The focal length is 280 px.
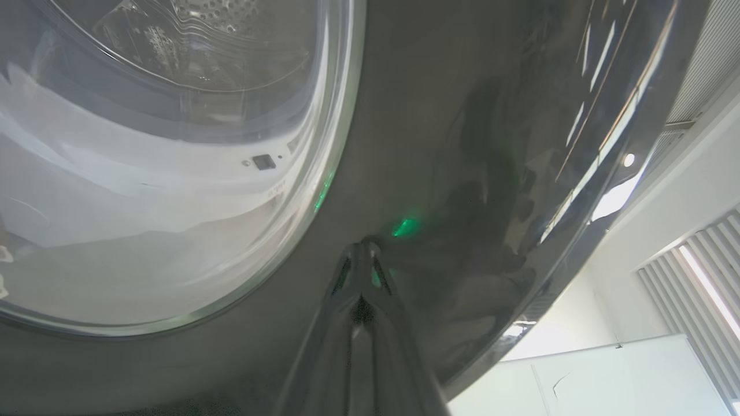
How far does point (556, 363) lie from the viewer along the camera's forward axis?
153.3 centimetres
